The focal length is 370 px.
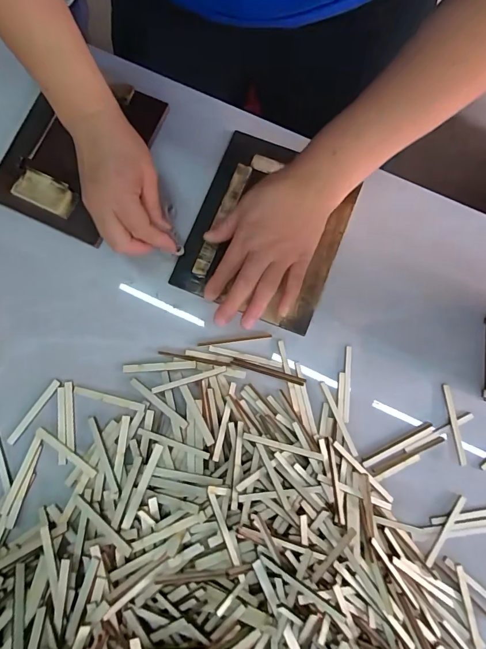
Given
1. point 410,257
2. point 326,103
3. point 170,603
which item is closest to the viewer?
point 170,603

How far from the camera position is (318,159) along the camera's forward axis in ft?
1.093

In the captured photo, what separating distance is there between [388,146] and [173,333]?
27.1 centimetres

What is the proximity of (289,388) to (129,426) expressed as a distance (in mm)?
170

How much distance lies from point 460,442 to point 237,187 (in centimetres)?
35.6

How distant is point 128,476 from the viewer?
0.366 m

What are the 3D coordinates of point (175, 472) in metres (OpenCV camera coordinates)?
(-0.066, 0.146, 0.366)

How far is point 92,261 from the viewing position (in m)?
0.422

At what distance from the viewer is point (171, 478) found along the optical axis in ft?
1.190

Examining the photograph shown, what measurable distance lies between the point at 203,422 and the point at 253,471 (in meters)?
0.067

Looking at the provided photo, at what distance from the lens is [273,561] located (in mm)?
322

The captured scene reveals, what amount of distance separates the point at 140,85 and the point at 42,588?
0.532 metres

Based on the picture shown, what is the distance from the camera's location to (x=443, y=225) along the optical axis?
403 mm

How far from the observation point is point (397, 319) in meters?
0.400

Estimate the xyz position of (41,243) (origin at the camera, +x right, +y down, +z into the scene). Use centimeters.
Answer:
(-23.2, -9.3, 42.5)

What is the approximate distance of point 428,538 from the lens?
1.189 feet

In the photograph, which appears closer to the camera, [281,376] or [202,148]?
[281,376]

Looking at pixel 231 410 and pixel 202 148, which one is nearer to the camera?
pixel 231 410

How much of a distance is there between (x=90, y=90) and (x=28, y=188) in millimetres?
147

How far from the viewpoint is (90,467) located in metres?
0.374

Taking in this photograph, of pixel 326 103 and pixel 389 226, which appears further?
pixel 326 103

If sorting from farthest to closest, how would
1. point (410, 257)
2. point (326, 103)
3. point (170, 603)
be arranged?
point (326, 103) > point (410, 257) > point (170, 603)

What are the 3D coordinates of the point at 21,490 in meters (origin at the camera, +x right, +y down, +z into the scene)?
(-0.223, 0.167, 0.372)
